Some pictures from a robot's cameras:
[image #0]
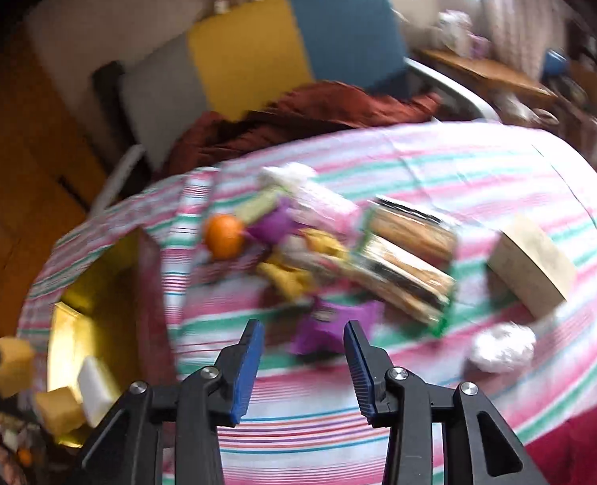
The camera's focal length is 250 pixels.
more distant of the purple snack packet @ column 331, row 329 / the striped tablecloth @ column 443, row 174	the striped tablecloth
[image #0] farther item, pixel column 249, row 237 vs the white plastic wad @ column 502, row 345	pixel column 249, row 237
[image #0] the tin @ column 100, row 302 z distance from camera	306 mm
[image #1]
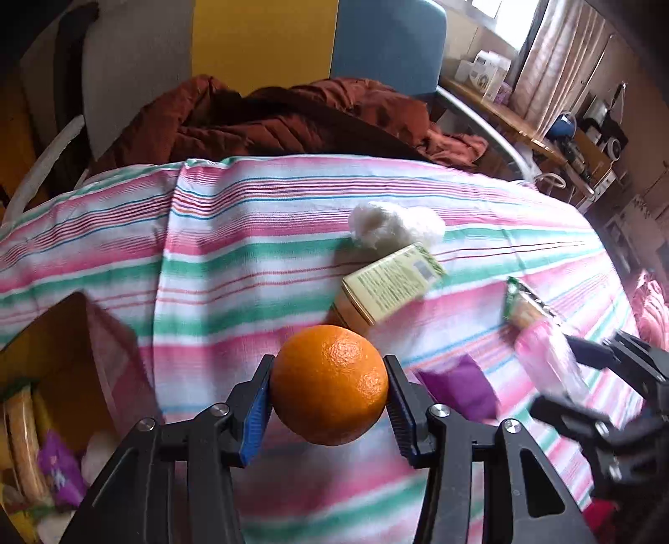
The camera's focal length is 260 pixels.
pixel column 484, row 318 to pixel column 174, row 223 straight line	267 mm
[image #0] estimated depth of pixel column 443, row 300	178 mm
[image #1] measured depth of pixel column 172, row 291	151 mm
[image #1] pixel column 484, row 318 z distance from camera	188 mm
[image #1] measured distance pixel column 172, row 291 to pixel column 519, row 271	329 mm
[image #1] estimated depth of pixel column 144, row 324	136 mm
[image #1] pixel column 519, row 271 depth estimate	229 mm
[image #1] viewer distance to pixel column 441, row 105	632 mm
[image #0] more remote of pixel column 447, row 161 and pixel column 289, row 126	pixel column 289, row 126
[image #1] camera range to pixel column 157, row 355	128 mm
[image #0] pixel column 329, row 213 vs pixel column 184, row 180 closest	pixel column 329, row 213
